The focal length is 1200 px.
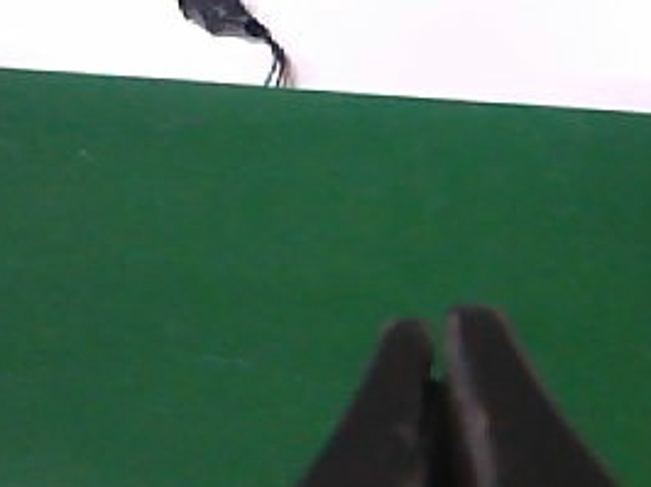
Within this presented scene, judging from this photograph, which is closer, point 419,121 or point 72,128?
point 419,121

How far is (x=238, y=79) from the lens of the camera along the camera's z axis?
0.497m

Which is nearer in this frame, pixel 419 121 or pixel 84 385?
pixel 84 385

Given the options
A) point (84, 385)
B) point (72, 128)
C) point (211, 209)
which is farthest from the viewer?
point (72, 128)

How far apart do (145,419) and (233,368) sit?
0.026 m

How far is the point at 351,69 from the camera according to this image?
1.602ft

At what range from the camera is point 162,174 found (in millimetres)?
385

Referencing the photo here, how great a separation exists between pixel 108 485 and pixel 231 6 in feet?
0.782

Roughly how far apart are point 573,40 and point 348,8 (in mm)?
98

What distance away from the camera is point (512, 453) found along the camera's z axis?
0.087 m

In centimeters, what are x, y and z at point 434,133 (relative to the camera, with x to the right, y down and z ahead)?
(3.4, -3.4, 37.3)

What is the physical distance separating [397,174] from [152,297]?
0.080 m

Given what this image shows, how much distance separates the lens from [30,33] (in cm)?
53.5

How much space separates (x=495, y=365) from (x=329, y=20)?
418 millimetres

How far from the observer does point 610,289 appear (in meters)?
0.333

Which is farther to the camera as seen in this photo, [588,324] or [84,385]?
[84,385]

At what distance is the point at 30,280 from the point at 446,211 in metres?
0.125

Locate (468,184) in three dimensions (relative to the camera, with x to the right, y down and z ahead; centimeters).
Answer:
(4.3, -1.7, 36.1)

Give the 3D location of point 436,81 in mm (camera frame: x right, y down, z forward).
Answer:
(44, -64, 476)

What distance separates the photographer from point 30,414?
13.72 inches

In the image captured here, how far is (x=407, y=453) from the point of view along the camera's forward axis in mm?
89

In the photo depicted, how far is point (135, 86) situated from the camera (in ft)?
1.335

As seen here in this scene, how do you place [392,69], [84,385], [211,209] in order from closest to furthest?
[84,385], [211,209], [392,69]
